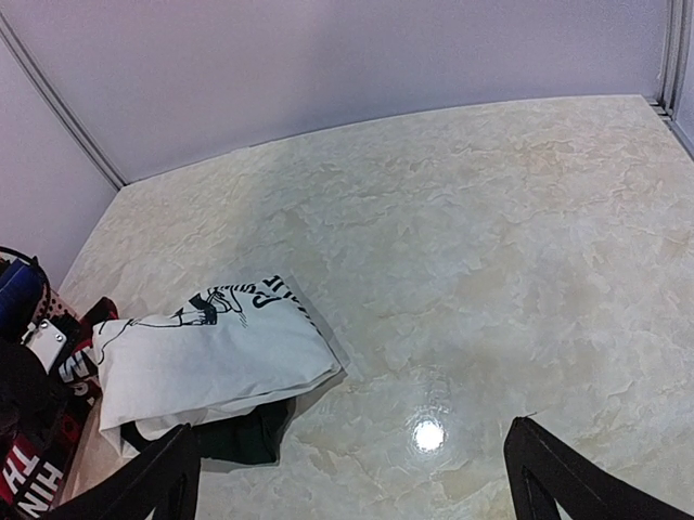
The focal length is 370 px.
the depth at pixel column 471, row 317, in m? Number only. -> 0.315
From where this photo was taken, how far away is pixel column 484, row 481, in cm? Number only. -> 22.6
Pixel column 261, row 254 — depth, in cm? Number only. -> 45.5
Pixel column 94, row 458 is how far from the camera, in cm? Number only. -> 33.3
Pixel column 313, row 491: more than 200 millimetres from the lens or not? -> yep
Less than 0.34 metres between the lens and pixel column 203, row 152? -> nope
